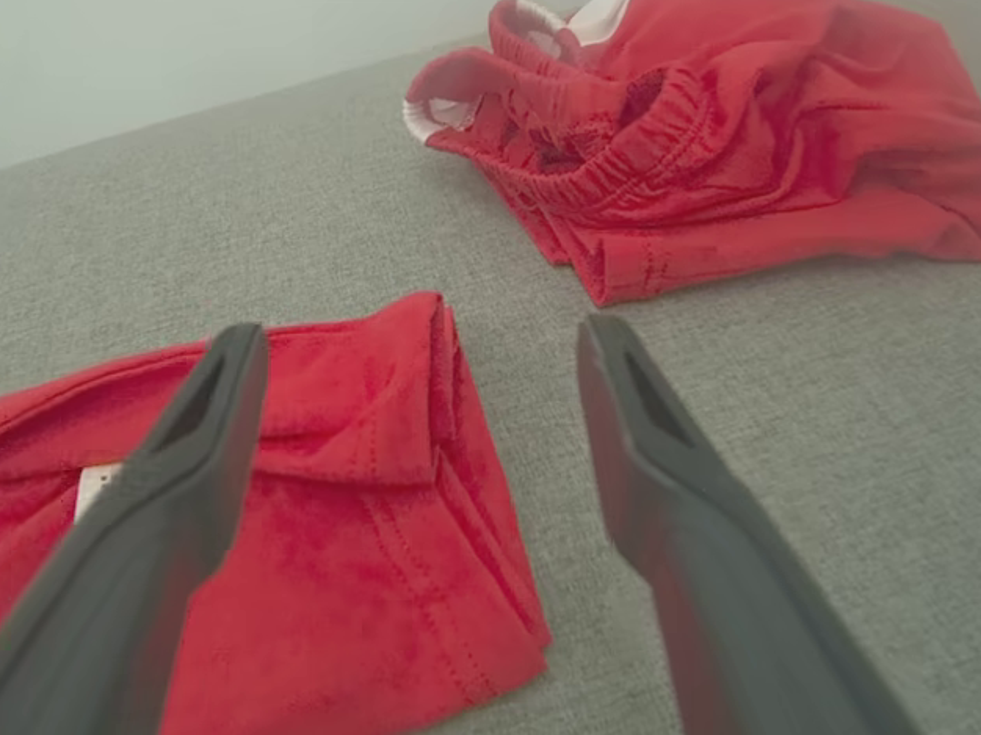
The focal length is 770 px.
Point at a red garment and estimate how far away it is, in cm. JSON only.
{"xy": [721, 130], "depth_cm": 22.4}
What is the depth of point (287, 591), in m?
0.176
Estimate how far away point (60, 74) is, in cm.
59.4
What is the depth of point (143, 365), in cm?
20.1
